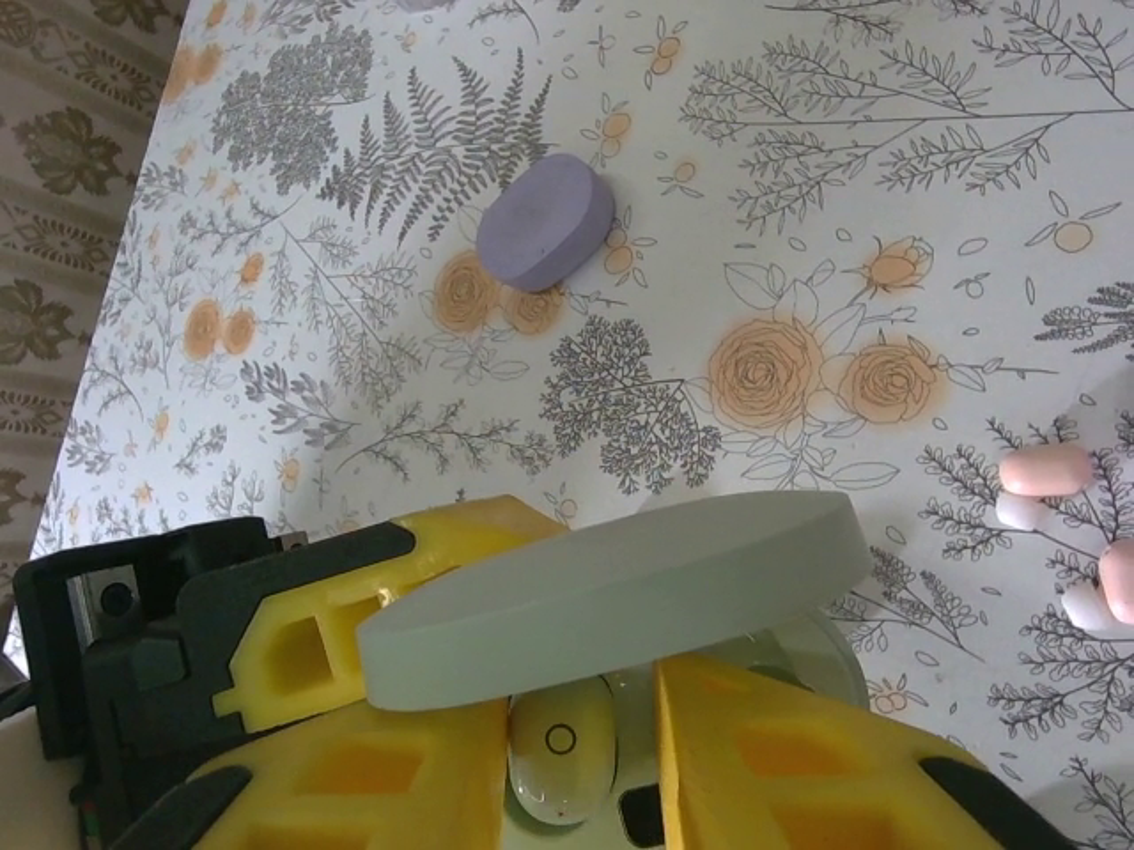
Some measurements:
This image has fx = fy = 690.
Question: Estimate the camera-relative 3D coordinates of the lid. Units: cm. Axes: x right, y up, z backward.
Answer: (0.4, -1.6, -6.4)

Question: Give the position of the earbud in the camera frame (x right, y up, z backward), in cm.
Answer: (-0.2, -4.4, -9.1)

